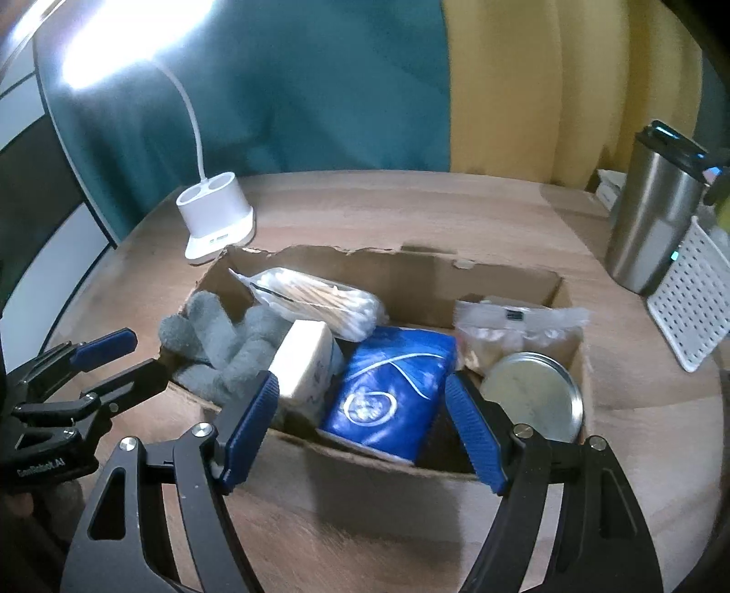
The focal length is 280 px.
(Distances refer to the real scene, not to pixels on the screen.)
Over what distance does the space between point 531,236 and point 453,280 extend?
6.87 inches

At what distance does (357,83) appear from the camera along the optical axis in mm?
298

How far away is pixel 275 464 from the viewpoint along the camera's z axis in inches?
6.28

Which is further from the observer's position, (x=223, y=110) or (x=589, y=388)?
(x=223, y=110)

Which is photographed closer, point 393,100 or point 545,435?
point 545,435

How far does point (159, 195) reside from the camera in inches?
19.78

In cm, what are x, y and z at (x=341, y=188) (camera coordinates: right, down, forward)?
(-3.2, -16.0, 38.8)

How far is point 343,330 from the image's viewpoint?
0.15 m

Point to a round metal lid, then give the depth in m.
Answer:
[534,392], 0.106 m

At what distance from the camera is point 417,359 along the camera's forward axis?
0.14 meters

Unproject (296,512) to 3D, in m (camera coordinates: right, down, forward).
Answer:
(-0.043, 0.138, 0.136)

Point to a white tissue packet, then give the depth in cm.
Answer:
(305, 360), 13.5 cm

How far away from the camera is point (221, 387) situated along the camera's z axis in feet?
0.49

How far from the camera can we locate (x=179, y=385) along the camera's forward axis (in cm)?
14.9

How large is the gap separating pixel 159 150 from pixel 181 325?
53.6 cm

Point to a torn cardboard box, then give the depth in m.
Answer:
[401, 273], 0.182 m

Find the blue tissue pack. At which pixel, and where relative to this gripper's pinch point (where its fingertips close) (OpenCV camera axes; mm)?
(388, 392), offset (11, 11, 3)

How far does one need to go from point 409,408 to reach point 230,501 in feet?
0.48

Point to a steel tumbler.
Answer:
(652,219)

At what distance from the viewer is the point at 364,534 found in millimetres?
124

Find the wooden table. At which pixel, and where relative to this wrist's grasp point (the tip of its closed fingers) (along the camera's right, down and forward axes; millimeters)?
(410, 214), offset (55, -136, 193)

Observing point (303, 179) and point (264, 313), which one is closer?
point (264, 313)

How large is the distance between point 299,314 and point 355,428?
0.07 meters
